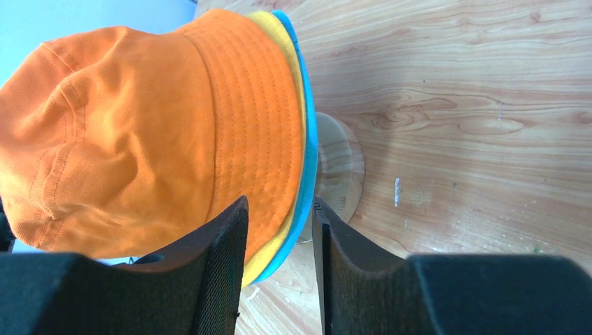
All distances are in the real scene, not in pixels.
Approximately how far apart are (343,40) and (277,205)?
0.26 meters

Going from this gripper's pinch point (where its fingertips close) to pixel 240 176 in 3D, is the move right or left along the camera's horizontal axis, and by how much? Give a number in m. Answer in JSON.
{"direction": "left", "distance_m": 0.026}

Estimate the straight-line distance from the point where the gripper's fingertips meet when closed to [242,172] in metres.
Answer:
0.05

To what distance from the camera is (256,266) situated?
0.21 m

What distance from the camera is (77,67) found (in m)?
0.18

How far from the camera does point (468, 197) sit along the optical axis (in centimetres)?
23.0

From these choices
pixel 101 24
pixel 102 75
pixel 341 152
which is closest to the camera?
pixel 102 75

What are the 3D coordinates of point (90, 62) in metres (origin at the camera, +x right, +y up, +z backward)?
(-0.123, 0.063, -0.180)

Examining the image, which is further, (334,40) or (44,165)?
(334,40)

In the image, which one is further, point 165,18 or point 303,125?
point 165,18

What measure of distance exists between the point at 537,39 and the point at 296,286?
0.32m

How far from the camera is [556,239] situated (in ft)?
0.62

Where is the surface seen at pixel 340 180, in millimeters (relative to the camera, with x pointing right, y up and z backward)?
(47, -15, -301)

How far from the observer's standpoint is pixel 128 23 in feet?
2.50

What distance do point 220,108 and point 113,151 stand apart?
0.06 meters

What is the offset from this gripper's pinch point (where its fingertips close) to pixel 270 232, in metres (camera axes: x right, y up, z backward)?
(-0.009, -0.025, -0.048)

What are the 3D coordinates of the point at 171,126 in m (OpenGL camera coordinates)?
(-0.069, 0.022, -0.169)

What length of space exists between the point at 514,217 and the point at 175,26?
89.8cm

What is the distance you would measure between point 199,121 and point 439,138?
7.76 inches

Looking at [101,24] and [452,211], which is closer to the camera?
[452,211]

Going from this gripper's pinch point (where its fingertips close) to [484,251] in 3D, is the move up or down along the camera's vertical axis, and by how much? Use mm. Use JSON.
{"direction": "down", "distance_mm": 43}

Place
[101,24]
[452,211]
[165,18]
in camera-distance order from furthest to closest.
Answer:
[165,18] > [101,24] > [452,211]

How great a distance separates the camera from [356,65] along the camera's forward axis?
1.118ft

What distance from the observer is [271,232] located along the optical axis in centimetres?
19.7

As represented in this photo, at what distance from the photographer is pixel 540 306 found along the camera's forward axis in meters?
0.03

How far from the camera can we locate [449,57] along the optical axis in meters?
0.26

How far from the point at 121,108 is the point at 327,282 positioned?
0.460 feet
